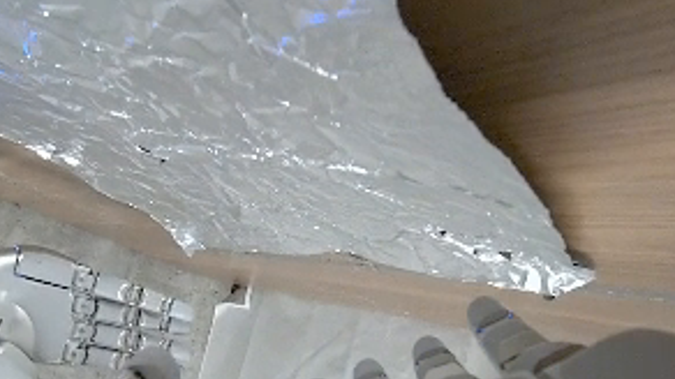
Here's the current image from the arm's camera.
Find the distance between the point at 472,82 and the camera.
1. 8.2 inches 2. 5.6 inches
1. 8.2 inches
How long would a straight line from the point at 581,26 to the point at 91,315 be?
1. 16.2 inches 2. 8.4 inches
1. 16.2 inches
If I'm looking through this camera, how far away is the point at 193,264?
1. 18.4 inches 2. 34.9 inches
2. 34.9 inches
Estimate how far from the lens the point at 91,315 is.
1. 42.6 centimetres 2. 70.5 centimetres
1. 42.6 centimetres
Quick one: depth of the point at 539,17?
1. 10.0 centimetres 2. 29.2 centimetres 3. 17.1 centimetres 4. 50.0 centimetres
3. 17.1 centimetres
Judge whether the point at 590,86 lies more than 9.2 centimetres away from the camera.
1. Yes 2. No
1. Yes
